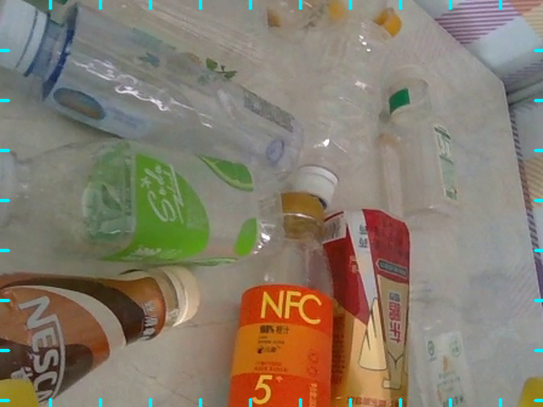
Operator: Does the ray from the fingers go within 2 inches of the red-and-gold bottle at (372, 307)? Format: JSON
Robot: {"estimate": false}
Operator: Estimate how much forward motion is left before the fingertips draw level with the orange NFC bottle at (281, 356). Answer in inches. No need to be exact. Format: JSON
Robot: {"estimate_in": 5}
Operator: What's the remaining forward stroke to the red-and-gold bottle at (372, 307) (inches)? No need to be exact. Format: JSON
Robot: {"estimate_in": 7}
